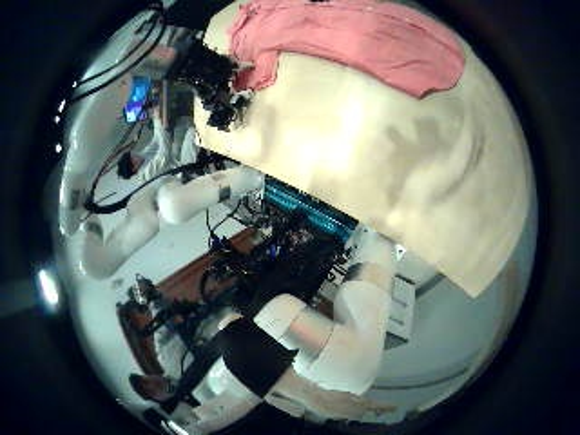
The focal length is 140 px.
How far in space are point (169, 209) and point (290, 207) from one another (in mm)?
348

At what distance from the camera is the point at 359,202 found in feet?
0.83

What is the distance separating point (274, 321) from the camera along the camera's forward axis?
14.1 centimetres

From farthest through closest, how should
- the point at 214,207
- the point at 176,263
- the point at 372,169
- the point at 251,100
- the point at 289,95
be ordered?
the point at 214,207, the point at 176,263, the point at 251,100, the point at 289,95, the point at 372,169

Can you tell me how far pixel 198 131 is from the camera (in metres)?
0.54

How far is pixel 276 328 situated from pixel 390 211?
268 millimetres

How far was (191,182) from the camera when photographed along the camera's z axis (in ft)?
1.05

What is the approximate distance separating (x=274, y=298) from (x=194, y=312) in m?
0.58

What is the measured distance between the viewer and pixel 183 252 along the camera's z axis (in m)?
1.34

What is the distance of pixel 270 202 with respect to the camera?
1.635 ft

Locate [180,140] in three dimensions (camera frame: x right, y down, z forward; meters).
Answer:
(-1.125, -0.783, 1.111)

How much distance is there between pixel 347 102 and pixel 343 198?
18.6 centimetres

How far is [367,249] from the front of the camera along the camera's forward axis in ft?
0.79

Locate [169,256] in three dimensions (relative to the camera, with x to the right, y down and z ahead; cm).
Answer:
(-134.0, 49.2, 122.9)

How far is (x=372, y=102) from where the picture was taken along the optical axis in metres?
0.16

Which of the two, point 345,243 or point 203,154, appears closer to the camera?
point 345,243

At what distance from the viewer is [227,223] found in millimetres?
1891

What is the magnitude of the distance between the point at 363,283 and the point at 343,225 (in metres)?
0.19

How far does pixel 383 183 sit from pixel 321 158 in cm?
13.0

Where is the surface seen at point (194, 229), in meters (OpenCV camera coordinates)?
(-1.240, 0.211, 1.649)

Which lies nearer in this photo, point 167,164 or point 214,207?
point 167,164

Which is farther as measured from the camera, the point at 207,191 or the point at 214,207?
the point at 214,207

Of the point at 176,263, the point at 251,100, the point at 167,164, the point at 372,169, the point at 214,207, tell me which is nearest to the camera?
the point at 372,169
